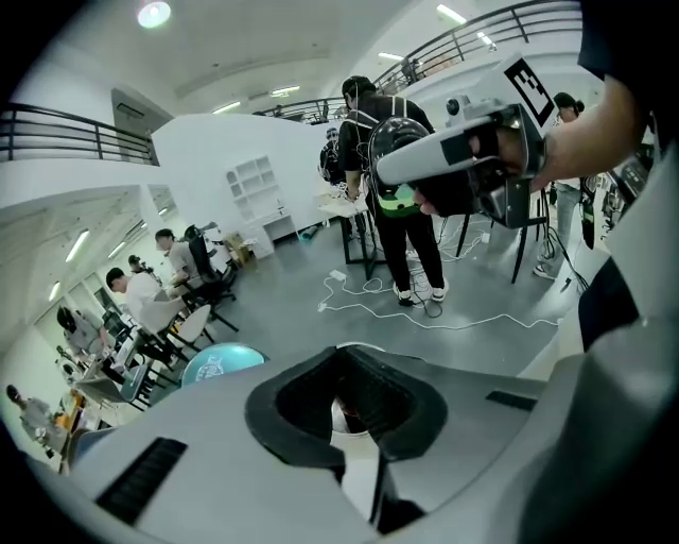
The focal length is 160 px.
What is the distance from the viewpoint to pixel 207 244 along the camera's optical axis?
2395mm

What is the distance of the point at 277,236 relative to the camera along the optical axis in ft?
12.94

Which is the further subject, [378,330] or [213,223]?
[213,223]

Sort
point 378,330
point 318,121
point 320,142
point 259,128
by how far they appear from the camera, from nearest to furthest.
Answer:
1. point 378,330
2. point 259,128
3. point 320,142
4. point 318,121

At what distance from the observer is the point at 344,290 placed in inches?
69.04

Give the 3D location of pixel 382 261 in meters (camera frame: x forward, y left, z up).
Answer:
(1.936, -0.526, 0.091)

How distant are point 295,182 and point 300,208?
2.163 ft

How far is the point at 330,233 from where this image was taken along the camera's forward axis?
3518mm

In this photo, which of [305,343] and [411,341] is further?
[305,343]

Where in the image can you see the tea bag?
[346, 411]

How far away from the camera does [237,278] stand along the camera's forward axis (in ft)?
9.32

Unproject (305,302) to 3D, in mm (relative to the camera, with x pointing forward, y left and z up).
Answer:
(1767, 390, -372)

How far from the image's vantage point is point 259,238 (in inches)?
129.17

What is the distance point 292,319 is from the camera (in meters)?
1.59

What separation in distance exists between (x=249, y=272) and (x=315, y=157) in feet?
10.32

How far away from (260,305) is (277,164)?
317.9 cm

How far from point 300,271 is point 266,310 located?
31.77 inches

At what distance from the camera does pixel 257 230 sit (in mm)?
3212
